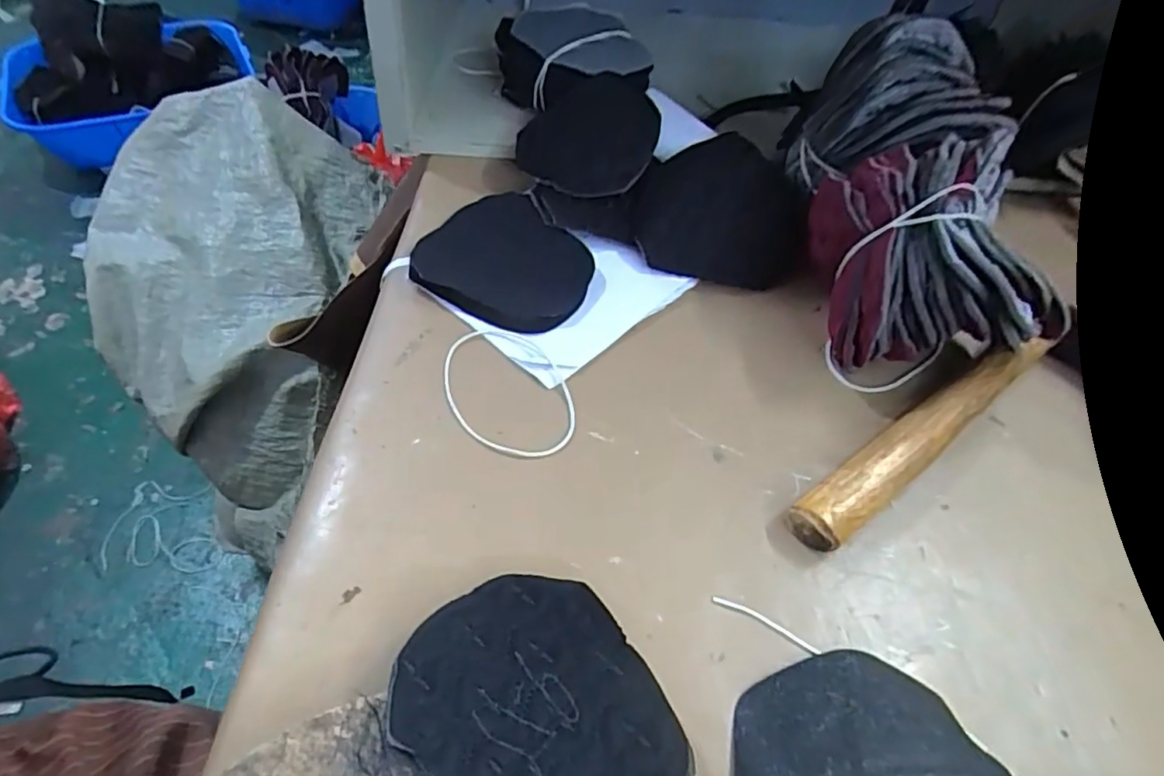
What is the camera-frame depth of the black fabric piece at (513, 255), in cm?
38.4
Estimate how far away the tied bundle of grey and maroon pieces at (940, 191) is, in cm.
34.7
